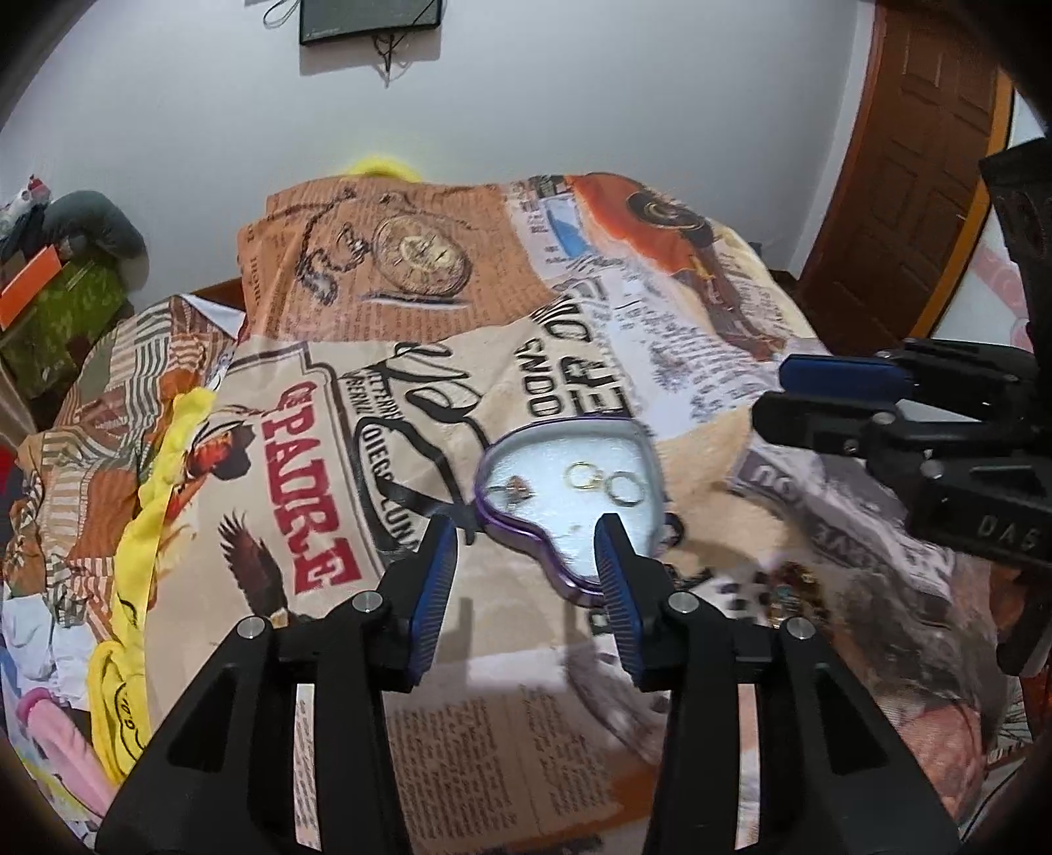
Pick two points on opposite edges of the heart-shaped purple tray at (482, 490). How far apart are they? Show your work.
Real size ~ 9.6 cm
Edge pixels: (517, 551), (646, 433)
Size in the image = sqrt((646 - 517)**2 + (551 - 433)**2) = 175 px
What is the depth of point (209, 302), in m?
0.588
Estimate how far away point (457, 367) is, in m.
0.322
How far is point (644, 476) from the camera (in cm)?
21.6
